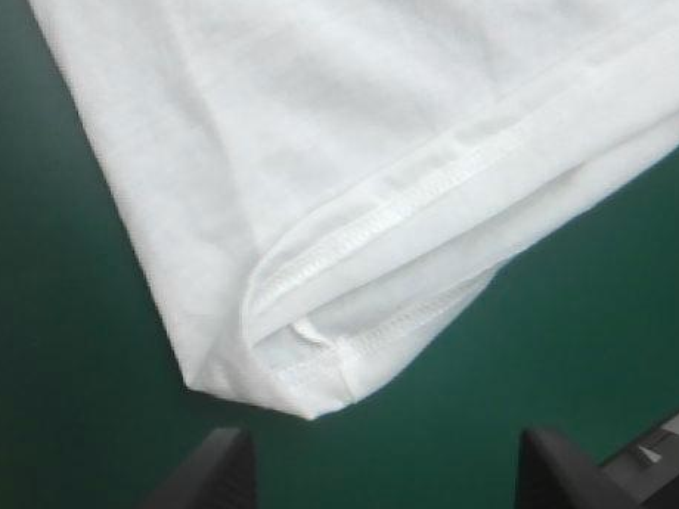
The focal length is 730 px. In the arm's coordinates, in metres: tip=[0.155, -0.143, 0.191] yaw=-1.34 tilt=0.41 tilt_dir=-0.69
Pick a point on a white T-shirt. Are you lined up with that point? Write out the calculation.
White T-shirt: pixel (329, 148)
Going straight down, the gripper lands at: (270, 353)
Offset right in the picture ≈ 0.021 m
Offset up in the picture ≈ 0.063 m
Picture right, in the arm's axes = (cos(yaw), sin(yaw)) = (cos(-1.34), sin(-1.34)) = (0.229, -0.973)
Picture up, in the arm's axes = (-sin(yaw), cos(yaw)) = (0.973, 0.229)
Move = offset right × picture right + offset up × picture up = 0.021 × (0.229, -0.973) + 0.063 × (0.973, 0.229) = (0.066, -0.006) m
Target = tip + move = (0.155, -0.143) + (0.066, -0.006) = (0.221, -0.149) m
Distance to move = √(0.066² + (-0.006)²) = 0.066 m
Lined up (within 0.02 m)? 0.066 ≥ 0.02, so no
